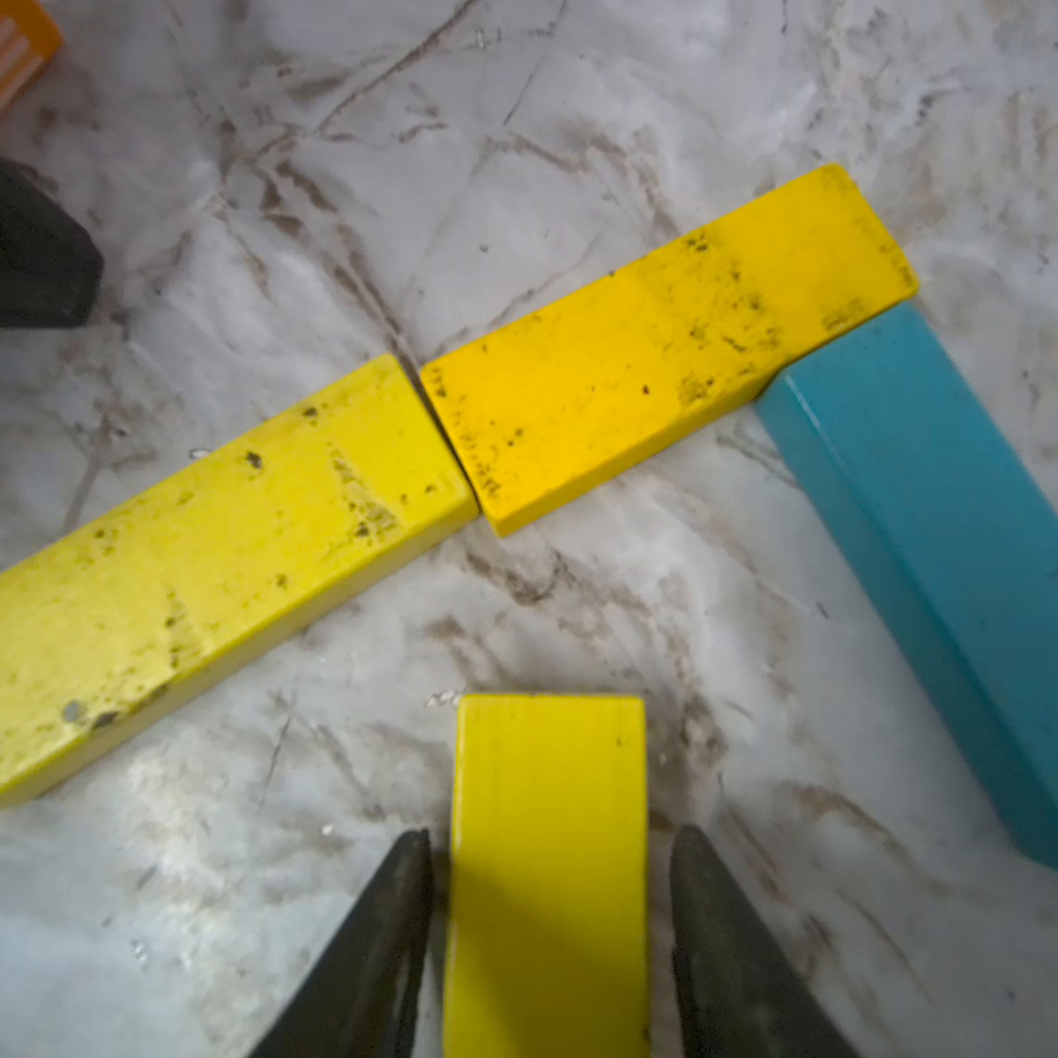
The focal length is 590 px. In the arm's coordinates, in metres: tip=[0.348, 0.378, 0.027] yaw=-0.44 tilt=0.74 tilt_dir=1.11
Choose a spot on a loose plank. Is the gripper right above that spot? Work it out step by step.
Loose plank: pixel (547, 869)
Spot straight below the gripper: (557, 864)
Gap right in the image ≈ -0.002 m
Gap up in the image ≈ 0.001 m
Image right, in the arm's axes = (cos(yaw), sin(yaw)) = (cos(-0.44), sin(-0.44)) = (0.905, -0.426)
Image up, in the arm's axes = (-sin(yaw), cos(yaw)) = (0.426, 0.905)
Move = gap right × image right + gap up × image up = -0.002 × (0.905, -0.426) + 0.001 × (0.426, 0.905) = (-0.001, 0.002) m
Target = tip + move = (0.348, 0.378) + (-0.001, 0.002) = (0.347, 0.380) m
Distance to move = √((-0.001)² + 0.002²) = 0.002 m
Lined up (within 0.02 m)? 0.002 < 0.02, so yes
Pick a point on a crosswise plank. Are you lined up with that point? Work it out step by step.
Crosswise plank: pixel (992, 585)
Spot straight below the gripper: (557, 864)
Gap right in the image ≈ 0.071 m
Gap up in the image ≈ 0.041 m
Image right, in the arm's axes = (cos(yaw), sin(yaw)) = (cos(-0.44), sin(-0.44)) = (0.905, -0.426)
Image up, in the arm's axes = (-sin(yaw), cos(yaw)) = (0.426, 0.905)
Move = gap right × image right + gap up × image up = 0.071 × (0.905, -0.426) + 0.041 × (0.426, 0.905) = (0.082, 0.007) m
Target = tip + move = (0.348, 0.378) + (0.082, 0.007) = (0.430, 0.385) m
Distance to move = √(0.082² + 0.007²) = 0.082 m
Lined up (within 0.02 m)? 0.082 ≥ 0.02, so no
